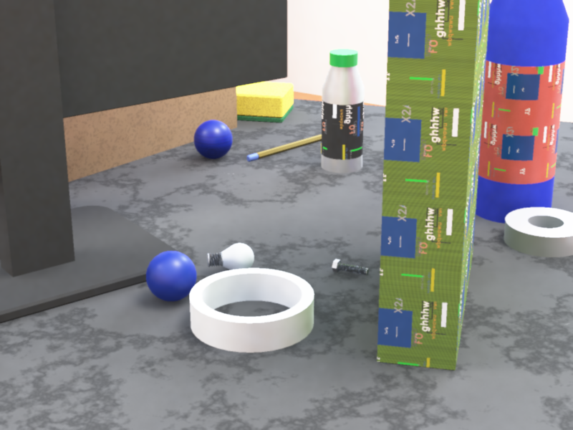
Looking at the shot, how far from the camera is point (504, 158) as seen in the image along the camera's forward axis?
0.967 meters

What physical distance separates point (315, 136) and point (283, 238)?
0.952 feet

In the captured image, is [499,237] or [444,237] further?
[499,237]

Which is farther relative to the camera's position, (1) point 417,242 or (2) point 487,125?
(2) point 487,125

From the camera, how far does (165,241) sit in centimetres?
94.9

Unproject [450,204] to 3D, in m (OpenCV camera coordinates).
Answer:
(0.107, -0.007, 0.690)

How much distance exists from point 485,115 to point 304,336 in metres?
0.313

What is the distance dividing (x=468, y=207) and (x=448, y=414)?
14.8 cm

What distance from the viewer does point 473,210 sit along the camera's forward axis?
2.802 ft

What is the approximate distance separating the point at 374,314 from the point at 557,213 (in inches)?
9.53

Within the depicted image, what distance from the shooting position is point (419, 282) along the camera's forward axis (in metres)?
0.715

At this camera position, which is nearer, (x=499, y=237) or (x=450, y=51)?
(x=450, y=51)

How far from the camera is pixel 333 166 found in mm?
1122

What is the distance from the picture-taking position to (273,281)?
827mm

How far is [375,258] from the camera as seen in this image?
0.914 m

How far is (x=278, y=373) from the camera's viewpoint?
28.82 inches

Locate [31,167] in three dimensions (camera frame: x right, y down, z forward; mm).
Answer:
(-202, -38, 837)
